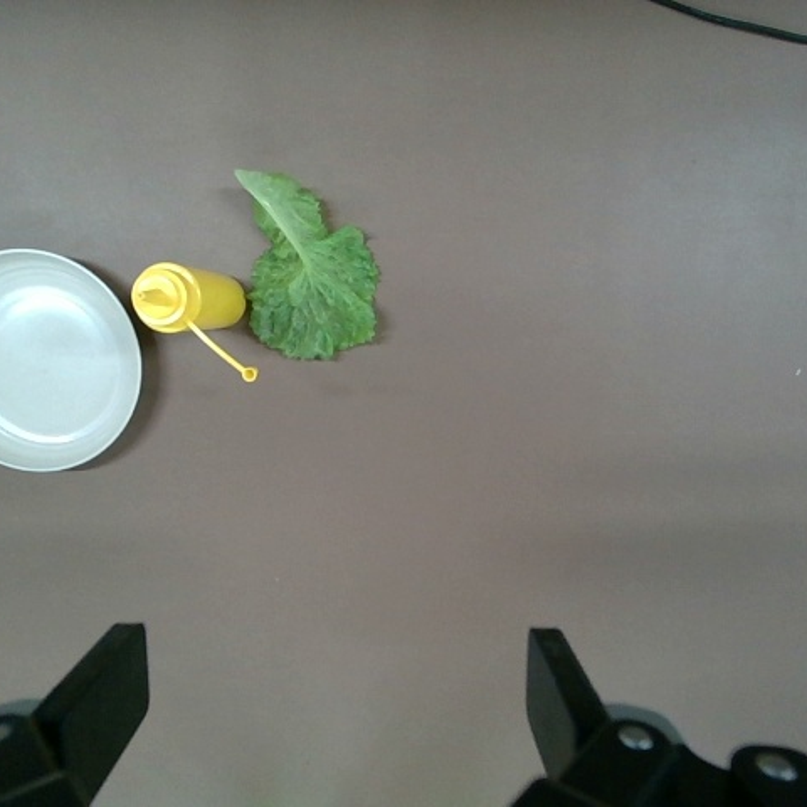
**Question:** Is it wrong to say the yellow squeeze bottle near column 177, row 298 isn't to the left of the leaf near column 316, row 278?
**Answer:** yes

**Question:** To close the gap between the yellow squeeze bottle near column 177, row 298 and the leaf near column 316, row 278 by moving only the yellow squeeze bottle near column 177, row 298, which way should the arm slide it in the image, left or right?
**Answer:** right

